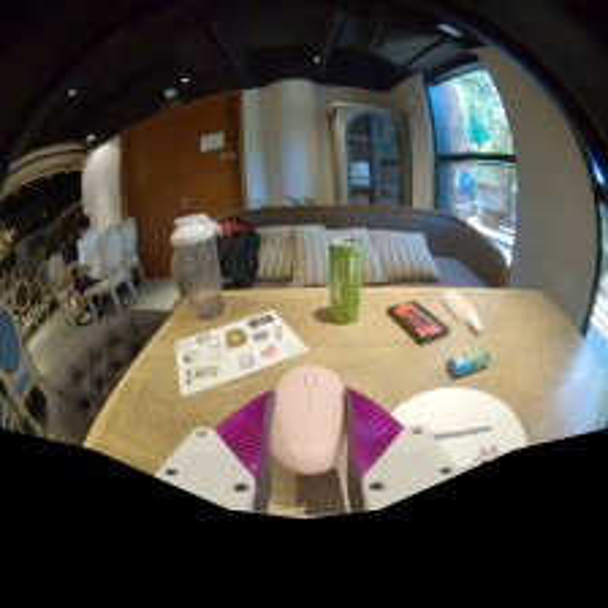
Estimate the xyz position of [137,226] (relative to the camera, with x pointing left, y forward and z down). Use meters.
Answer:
(2.370, 2.600, -1.088)

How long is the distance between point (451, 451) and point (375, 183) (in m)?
2.592

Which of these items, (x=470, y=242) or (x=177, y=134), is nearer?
(x=470, y=242)

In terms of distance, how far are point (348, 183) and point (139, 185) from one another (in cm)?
278.2

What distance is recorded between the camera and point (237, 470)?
70 mm

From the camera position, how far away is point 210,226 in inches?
16.29

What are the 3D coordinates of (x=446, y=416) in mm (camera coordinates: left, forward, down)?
(-180, 235, 143)

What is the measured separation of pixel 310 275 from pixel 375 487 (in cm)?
105.7

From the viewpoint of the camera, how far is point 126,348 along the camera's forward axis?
57.9 centimetres

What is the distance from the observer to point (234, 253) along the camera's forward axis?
123.6cm

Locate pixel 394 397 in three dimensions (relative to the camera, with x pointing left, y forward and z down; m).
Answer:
(-0.119, 0.281, 0.124)

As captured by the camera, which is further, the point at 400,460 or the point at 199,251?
the point at 199,251

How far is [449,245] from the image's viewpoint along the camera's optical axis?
4.233 ft

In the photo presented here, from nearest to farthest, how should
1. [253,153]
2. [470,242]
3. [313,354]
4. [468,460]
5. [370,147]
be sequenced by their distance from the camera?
[468,460] < [313,354] < [470,242] < [370,147] < [253,153]

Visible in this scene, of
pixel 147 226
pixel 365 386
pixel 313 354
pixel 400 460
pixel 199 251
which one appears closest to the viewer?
pixel 400 460

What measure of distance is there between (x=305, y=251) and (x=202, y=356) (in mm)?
906

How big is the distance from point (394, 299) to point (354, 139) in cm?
234.4

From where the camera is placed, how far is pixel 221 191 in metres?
2.611

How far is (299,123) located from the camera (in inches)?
88.48

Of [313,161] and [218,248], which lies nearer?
[218,248]

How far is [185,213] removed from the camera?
2653mm

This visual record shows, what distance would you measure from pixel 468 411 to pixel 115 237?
110.57 inches

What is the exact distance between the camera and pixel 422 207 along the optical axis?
2146mm
